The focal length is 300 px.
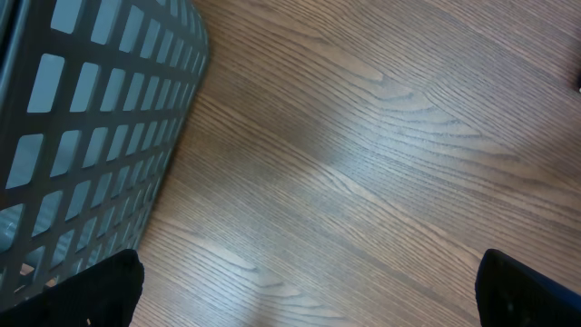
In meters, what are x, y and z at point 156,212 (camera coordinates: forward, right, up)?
(0.382, -0.176, -0.062)

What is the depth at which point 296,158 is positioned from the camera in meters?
0.358

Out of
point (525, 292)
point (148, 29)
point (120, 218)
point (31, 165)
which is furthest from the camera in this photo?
point (120, 218)

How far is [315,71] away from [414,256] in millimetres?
257

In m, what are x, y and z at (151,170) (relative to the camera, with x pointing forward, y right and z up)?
(0.295, -0.142, -0.006)

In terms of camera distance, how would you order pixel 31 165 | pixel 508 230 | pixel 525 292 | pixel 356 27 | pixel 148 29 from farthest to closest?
pixel 508 230 → pixel 356 27 → pixel 148 29 → pixel 31 165 → pixel 525 292

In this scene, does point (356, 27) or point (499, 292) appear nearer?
point (499, 292)

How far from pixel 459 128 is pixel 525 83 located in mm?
84

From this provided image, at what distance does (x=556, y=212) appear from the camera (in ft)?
1.135

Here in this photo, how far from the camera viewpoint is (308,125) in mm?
351

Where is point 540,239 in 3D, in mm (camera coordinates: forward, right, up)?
(352, 300, -90)

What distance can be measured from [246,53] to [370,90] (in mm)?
150

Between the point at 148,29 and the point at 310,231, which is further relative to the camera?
the point at 310,231

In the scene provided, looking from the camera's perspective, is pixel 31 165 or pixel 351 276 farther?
pixel 351 276

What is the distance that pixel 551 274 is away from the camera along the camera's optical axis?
358 millimetres

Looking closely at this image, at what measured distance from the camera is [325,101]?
1.131ft

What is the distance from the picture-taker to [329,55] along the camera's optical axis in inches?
13.25

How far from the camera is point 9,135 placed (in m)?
0.114

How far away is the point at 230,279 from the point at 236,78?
0.845 feet

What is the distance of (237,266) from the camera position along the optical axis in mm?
386

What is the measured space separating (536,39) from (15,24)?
431mm

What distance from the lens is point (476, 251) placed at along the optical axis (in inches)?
14.18

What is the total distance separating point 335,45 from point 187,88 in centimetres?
17.0
